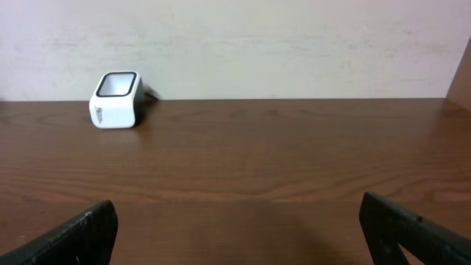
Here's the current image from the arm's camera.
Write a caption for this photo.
A small white device with a dark top sits near the back edge of a brown wooden surface, with gripper tips in the lower corners.
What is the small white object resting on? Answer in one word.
Table
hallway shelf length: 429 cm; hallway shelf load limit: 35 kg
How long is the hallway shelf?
429 cm
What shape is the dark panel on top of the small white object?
It is roughly rectangular with rounded corners.
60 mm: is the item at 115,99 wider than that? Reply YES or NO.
YES
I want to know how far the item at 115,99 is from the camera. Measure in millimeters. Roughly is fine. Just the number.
458
